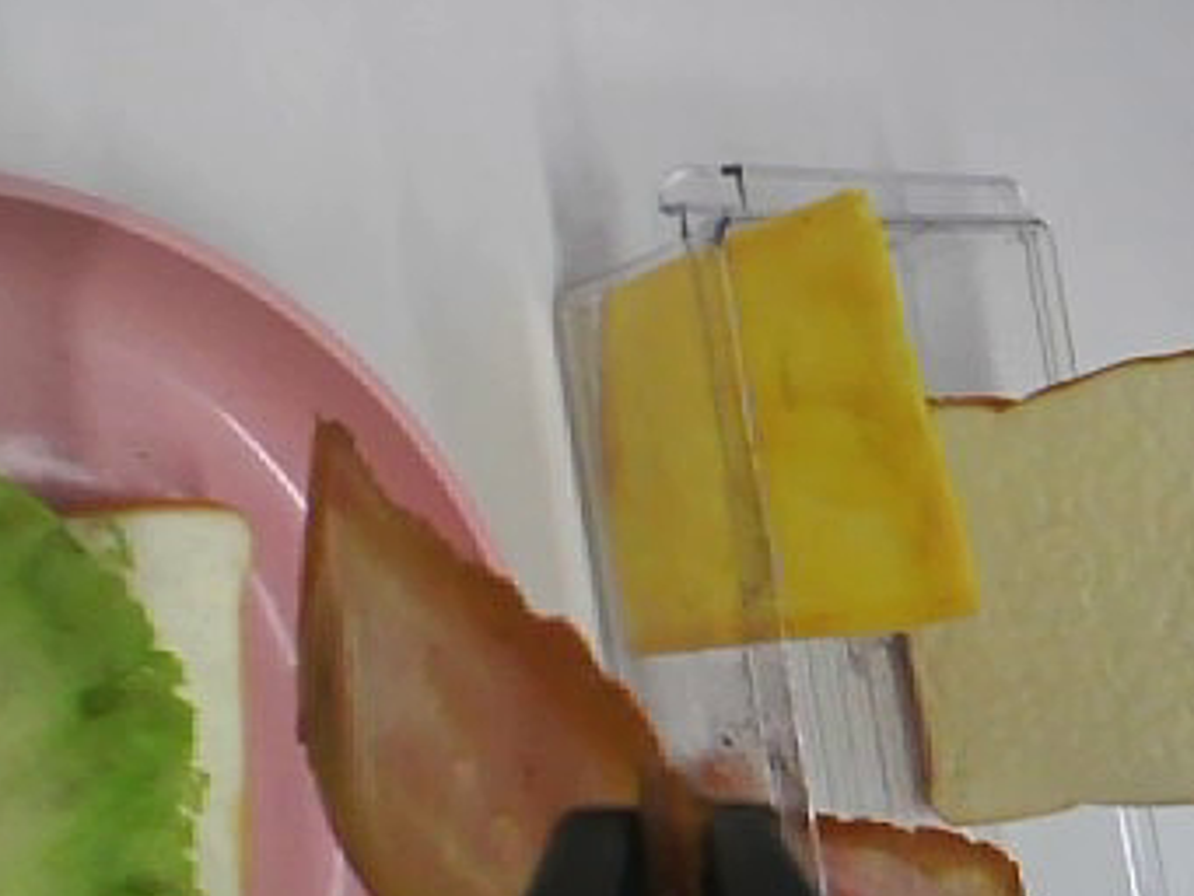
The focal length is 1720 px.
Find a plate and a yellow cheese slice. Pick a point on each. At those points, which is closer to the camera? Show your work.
Plate: at (22, 327), depth ~ 26.7 cm
Yellow cheese slice: at (779, 491), depth ~ 32.8 cm
Compare the depths: 26.7 < 32.8
Answer: plate
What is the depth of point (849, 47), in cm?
47.0
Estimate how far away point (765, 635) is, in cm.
33.1
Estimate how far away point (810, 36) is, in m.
0.46
